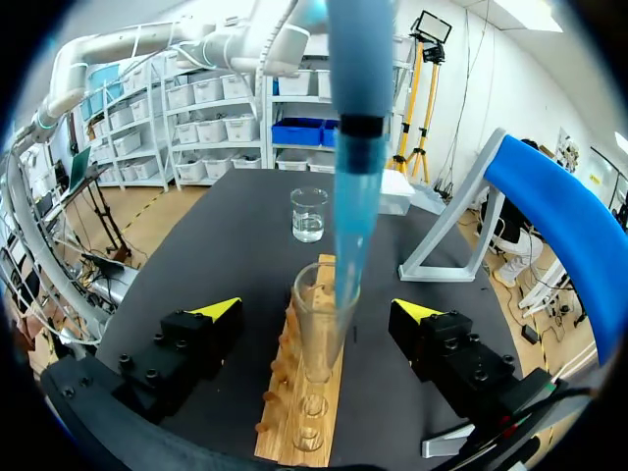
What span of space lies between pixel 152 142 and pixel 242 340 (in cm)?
330.3

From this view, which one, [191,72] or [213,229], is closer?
[213,229]

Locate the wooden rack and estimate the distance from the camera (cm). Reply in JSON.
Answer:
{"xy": [283, 396], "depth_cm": 16.3}

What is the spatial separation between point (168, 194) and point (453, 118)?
3.454 metres

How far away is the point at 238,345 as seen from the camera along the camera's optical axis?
8.64 inches

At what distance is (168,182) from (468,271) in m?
2.877

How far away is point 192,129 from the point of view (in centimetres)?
165.8

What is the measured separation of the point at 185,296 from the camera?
0.263m

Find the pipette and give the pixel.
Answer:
(361, 59)

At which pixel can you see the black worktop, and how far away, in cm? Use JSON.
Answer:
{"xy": [216, 236], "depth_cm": 37.7}

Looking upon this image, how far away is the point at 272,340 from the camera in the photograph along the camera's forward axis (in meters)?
0.233

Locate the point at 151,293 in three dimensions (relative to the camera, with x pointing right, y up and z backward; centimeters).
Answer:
(-28.1, -10.9, -25.2)

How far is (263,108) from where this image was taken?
149.4 cm

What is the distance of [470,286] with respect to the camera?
0.304 m

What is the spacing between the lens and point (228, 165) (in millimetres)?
1908

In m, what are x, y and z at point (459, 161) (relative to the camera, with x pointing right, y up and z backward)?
(1.765, 0.847, -2.046)

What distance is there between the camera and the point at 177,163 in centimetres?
195.0

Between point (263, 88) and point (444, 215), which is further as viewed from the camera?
point (263, 88)

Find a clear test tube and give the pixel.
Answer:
(320,334)

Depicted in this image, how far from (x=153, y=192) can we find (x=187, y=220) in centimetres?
248.0

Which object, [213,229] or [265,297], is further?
[213,229]
